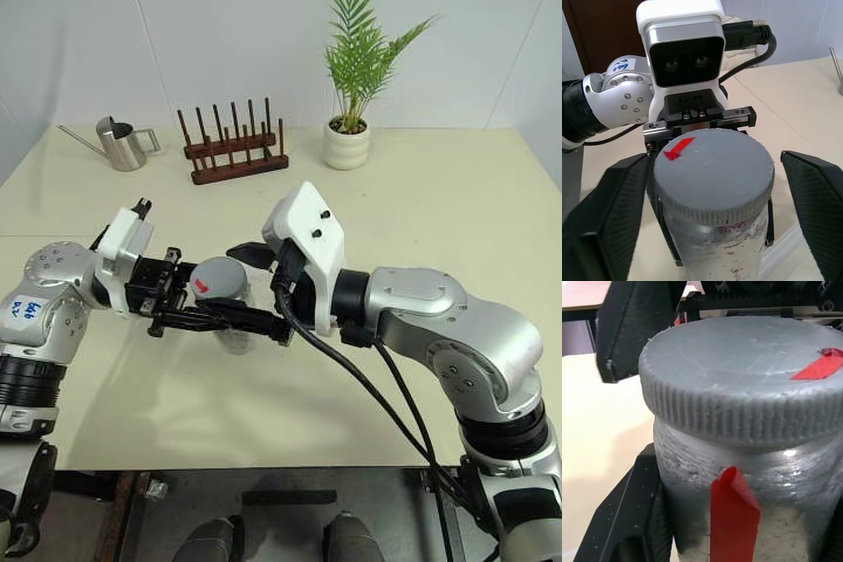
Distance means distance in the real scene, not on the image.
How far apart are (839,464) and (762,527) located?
20 mm

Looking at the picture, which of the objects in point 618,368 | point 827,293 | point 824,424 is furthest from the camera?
point 827,293

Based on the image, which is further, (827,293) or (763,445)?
(827,293)

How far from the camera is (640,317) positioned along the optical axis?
0.279ft

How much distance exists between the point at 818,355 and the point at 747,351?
0.014 meters

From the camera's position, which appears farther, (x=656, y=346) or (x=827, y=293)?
(x=827, y=293)

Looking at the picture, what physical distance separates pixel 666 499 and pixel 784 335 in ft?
0.155

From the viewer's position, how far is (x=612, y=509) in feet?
0.213

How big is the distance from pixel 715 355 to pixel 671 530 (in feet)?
0.150

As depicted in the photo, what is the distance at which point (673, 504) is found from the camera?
0.226ft

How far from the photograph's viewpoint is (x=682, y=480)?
2.48 inches

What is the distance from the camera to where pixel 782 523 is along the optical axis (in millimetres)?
60

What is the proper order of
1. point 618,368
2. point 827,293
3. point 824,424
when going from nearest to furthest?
point 824,424 → point 618,368 → point 827,293

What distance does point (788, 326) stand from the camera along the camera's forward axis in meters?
0.072

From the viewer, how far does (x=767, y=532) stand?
6.1cm

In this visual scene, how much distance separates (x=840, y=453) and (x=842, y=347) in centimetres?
2.3

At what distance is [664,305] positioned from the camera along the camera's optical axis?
0.346ft

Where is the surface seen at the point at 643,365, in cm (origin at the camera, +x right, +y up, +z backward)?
(-1.2, 1.1, -6.2)

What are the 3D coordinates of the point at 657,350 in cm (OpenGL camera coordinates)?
(-1.0, 1.5, -6.5)

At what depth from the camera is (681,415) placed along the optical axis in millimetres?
55

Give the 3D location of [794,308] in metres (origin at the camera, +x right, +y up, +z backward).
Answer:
(0.037, 0.046, -0.121)

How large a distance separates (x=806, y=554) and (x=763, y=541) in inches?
0.54
